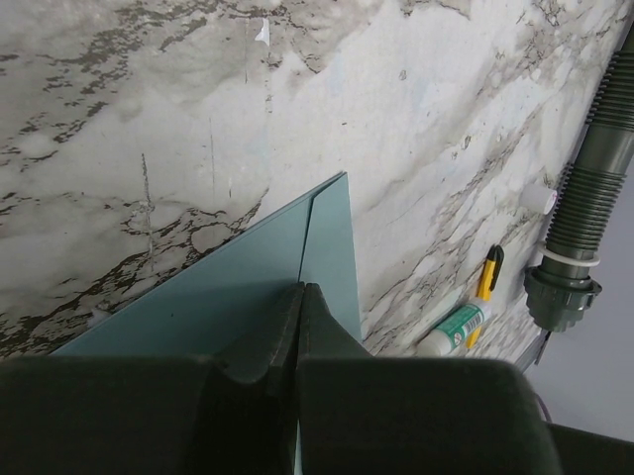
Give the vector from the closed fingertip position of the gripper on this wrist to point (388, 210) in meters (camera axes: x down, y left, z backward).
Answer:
(-0.033, -0.038, -0.028)

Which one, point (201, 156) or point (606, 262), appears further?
point (606, 262)

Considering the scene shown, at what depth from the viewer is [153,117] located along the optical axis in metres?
0.090

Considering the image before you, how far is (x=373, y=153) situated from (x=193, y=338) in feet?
0.312

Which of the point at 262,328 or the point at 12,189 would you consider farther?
the point at 262,328

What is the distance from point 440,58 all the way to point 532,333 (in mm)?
614

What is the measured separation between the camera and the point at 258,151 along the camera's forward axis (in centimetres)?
11.4

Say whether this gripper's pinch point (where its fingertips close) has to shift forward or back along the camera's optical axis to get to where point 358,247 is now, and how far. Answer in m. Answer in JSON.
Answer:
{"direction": "forward", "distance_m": 0.023}

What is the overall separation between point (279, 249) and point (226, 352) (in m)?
0.056

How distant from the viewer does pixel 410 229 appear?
19.9cm

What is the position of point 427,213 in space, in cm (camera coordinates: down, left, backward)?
(-1.5, -5.7, -20.6)

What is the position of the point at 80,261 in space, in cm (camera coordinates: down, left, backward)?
(0.5, 5.7, -9.1)

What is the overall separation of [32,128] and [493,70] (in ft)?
0.655

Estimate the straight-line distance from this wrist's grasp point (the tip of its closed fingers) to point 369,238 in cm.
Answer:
4.5

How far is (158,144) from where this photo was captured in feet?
0.307

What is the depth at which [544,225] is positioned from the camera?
1.305 feet

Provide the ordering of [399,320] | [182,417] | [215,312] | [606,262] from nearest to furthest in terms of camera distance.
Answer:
[182,417] → [215,312] → [399,320] → [606,262]

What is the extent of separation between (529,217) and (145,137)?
1.134 ft

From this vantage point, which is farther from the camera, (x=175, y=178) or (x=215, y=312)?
(x=215, y=312)

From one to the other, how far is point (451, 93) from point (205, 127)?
0.123 m

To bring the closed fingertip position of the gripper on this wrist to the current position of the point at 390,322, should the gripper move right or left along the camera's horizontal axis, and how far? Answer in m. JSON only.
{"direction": "right", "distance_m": 0.048}

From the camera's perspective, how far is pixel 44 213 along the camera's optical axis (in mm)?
82

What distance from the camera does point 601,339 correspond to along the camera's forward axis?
66.0cm

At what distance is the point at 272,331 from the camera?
0.317 feet

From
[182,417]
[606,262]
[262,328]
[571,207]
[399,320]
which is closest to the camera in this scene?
[182,417]

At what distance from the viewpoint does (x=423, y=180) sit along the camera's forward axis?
0.190m

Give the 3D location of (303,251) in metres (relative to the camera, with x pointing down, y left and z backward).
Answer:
(0.004, 0.006, -0.146)
